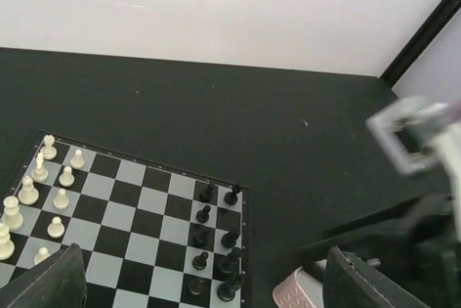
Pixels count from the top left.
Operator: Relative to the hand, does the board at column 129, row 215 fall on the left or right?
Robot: Left
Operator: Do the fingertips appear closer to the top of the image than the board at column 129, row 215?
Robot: No
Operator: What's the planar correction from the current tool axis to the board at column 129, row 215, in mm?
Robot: 88 millimeters to the left, 189 millimeters down
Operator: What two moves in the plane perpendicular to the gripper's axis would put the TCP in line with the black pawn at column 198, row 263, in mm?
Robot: 10 millimeters to the left, 223 millimeters down
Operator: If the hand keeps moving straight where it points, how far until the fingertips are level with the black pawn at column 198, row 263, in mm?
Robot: About 238 millimeters
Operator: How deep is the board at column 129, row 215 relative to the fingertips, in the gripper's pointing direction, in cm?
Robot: About 27.5 centimeters
